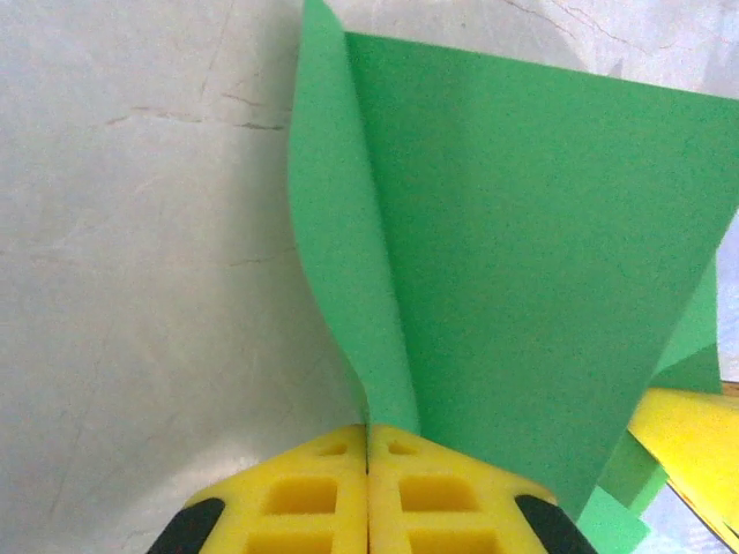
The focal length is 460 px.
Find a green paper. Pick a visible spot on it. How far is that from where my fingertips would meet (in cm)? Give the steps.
Where the fingertips would meet: pixel (366, 449), depth ~ 9.3 cm
Green paper: pixel (497, 210), depth ~ 8.9 cm
Ahead = object depth - fingertip depth = 8.9 - 9.3 = -0.4 cm
Right of the fingertips ~ 2.6 cm
Down from the fingertips ~ -4.9 cm
Total distance = sqrt(ahead**2 + right**2 + down**2) = sqrt((-0.4)**2 + 2.6**2 + (-4.9)**2) = 5.6 cm
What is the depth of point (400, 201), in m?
0.10
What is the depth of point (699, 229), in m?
0.08
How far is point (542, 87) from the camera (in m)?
0.08
